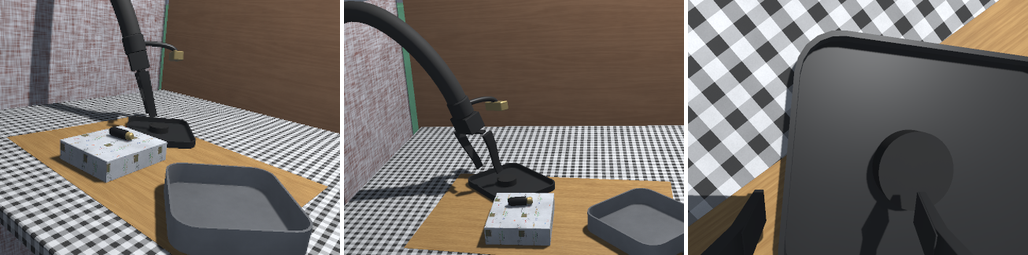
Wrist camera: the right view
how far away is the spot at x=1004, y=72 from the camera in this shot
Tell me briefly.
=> Depth: 202 mm.
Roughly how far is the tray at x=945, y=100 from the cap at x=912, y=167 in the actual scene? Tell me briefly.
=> Looks like 57 mm.
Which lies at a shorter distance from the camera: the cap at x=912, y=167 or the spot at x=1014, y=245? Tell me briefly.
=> The nearer one is the cap at x=912, y=167.
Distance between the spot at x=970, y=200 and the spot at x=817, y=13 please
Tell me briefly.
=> About 173 mm.
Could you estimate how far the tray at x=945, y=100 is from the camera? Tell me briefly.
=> The tray at x=945, y=100 sits about 194 mm away.
